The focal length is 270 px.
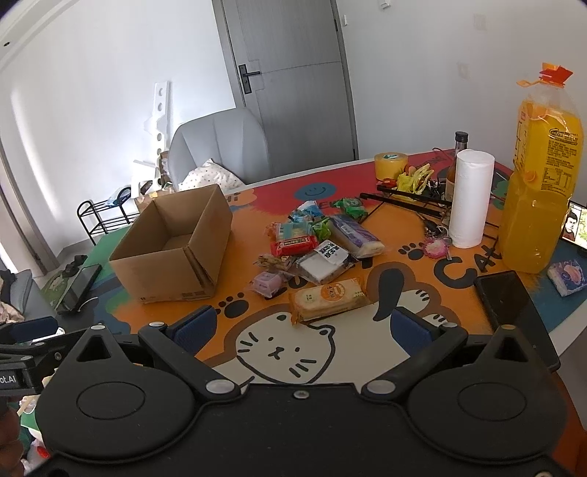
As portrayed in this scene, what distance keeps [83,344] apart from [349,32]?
2071mm

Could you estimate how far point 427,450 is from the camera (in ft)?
0.12

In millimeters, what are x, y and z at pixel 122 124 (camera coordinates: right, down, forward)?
(-1443, -941, 1704)

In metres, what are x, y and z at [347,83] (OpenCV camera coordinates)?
(0.349, -1.221, 1.844)

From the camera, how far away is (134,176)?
5.605ft

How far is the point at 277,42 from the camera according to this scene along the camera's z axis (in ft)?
5.26

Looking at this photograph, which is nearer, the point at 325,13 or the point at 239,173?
the point at 239,173

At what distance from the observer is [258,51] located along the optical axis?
162.3 centimetres

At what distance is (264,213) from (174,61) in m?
1.81

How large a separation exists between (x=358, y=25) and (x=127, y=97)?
1.76 m

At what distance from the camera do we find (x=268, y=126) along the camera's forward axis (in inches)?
77.52

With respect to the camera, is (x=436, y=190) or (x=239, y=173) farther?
(x=239, y=173)

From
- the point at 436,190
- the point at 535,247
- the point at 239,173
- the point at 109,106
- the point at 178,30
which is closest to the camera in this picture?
the point at 535,247

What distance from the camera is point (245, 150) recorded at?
115.7 centimetres

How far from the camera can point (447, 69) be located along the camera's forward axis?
73.5 centimetres

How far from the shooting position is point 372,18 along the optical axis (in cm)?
108.1

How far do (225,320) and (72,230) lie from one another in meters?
2.90

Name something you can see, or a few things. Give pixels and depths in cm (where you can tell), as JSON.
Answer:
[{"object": "orange biscuit pack", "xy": [330, 299], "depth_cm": 32.7}, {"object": "large orange juice bottle", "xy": [535, 190]}, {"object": "empty brown cardboard box", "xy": [172, 253], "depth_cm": 33.6}, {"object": "paper roll", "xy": [469, 198], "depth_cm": 33.4}]
